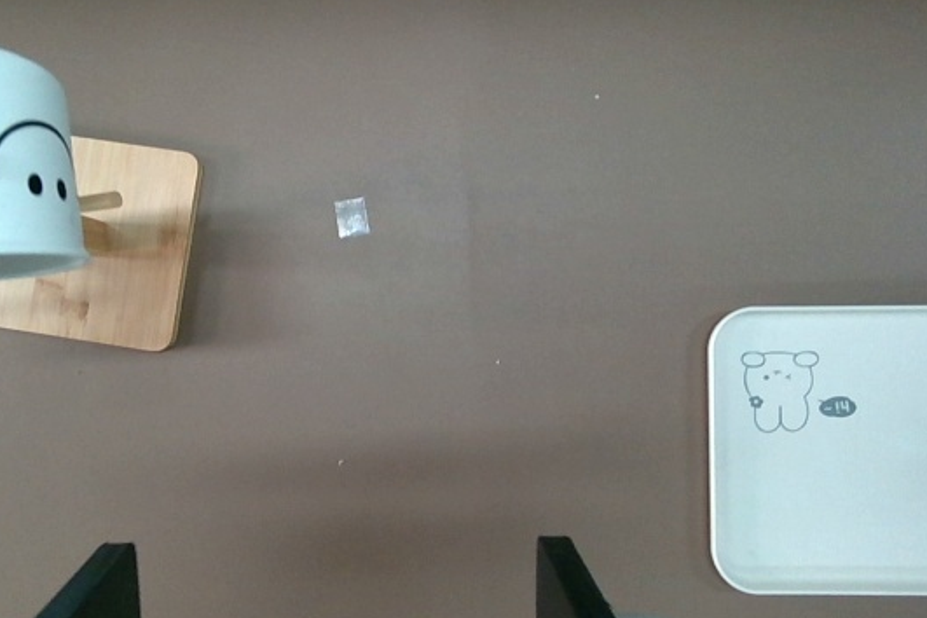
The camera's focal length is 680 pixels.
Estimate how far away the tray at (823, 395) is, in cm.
52.4
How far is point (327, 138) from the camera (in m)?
0.544
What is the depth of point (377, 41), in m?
0.544
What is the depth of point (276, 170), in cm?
54.5
